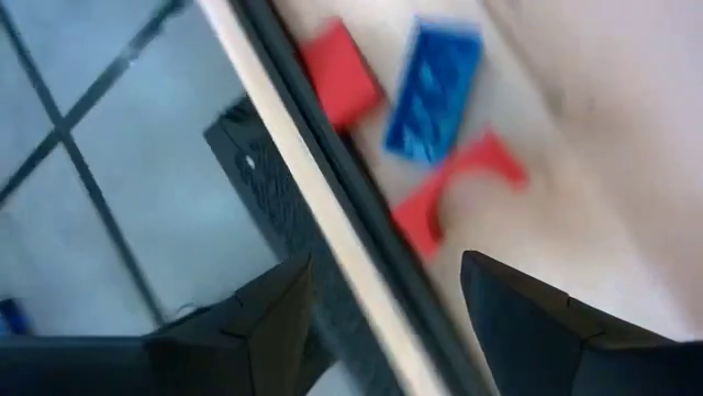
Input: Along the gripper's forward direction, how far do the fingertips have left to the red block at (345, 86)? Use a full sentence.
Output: Counting only the direction the gripper points, the red block at (345, 86) is ahead of the jaw tips by 10.0 centimetres.
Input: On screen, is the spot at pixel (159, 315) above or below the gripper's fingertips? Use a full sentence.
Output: The spot at pixel (159, 315) appears below the gripper's fingertips in the image.
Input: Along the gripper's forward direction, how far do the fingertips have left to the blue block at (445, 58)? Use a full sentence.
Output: Counting only the direction the gripper points, the blue block at (445, 58) is ahead of the jaw tips by 8.4 centimetres.
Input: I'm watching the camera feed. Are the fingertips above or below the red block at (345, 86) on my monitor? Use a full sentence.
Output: The fingertips appear below the red block at (345, 86) in the photo.
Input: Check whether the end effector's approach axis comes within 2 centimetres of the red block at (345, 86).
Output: nope
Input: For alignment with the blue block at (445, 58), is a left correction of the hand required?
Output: nope
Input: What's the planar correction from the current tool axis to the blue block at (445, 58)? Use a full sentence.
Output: The alignment correction needed for the blue block at (445, 58) in the tool frame is 3.2 centimetres right and 6.1 centimetres up.
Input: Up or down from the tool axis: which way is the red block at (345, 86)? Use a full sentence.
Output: To aim directly at the red block at (345, 86), the end effector must shift, in its own frame, up.
